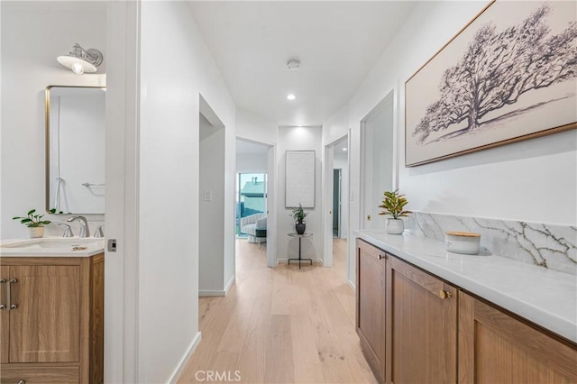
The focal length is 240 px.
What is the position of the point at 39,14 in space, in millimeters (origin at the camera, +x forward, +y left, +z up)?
(1708, 1803, 1282)

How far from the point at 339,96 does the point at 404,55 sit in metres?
1.34

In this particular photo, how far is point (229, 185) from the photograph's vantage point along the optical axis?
10.1 ft

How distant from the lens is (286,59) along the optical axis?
227 centimetres

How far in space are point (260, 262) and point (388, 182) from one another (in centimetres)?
262

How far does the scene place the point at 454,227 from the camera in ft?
4.13

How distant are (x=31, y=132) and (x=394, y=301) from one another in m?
2.69

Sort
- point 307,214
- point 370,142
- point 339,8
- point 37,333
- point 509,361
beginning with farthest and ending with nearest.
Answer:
point 307,214
point 370,142
point 339,8
point 37,333
point 509,361

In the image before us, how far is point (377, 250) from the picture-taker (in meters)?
1.42

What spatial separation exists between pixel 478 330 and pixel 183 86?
1.94 metres

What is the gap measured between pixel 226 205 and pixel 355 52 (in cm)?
213

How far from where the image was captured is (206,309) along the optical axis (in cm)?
249

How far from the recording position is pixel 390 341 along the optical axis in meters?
1.25

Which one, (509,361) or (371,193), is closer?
(509,361)

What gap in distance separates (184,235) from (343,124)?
274 centimetres

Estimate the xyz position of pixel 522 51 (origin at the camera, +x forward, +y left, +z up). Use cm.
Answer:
(91, -90, 54)

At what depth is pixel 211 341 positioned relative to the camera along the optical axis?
6.34 ft

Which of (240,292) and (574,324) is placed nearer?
(574,324)

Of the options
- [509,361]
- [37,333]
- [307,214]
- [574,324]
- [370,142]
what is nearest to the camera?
[574,324]

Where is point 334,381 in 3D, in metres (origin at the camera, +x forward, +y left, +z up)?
(1.50, -0.30, -1.21)

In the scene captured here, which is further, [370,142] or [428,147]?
[370,142]

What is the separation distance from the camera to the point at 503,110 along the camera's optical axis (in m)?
0.99

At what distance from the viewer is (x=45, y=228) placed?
1.75 m
